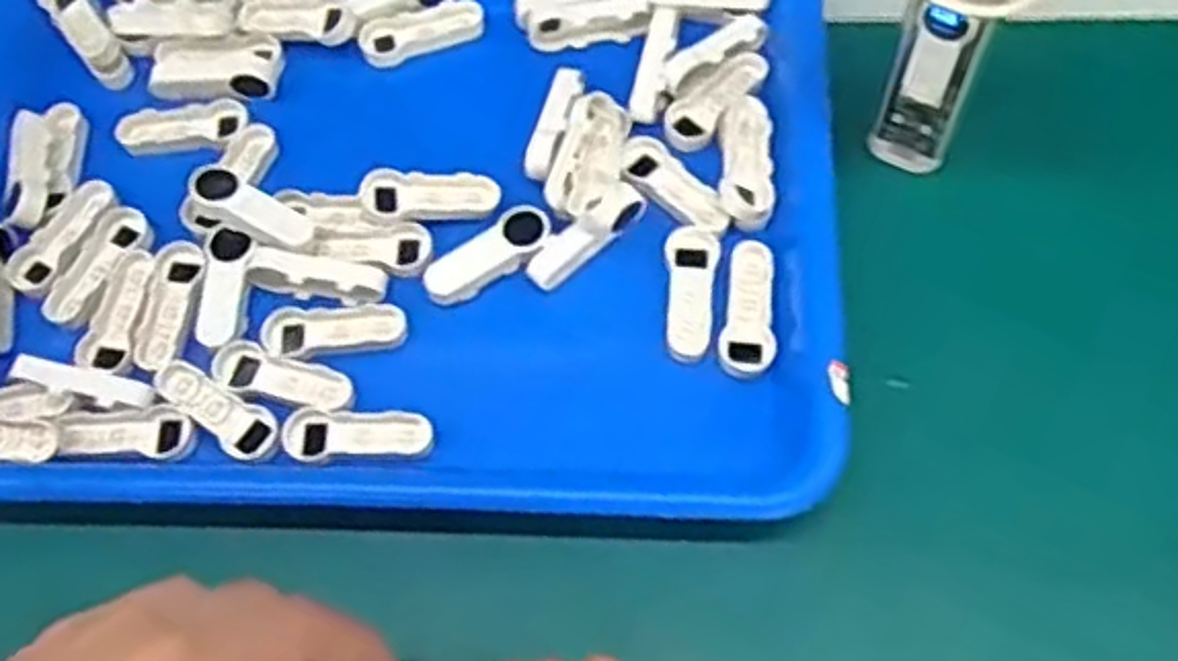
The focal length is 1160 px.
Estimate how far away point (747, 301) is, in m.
0.414
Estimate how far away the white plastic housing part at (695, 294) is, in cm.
42.1
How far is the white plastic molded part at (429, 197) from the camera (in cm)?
43.7
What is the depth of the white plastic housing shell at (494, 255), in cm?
42.8
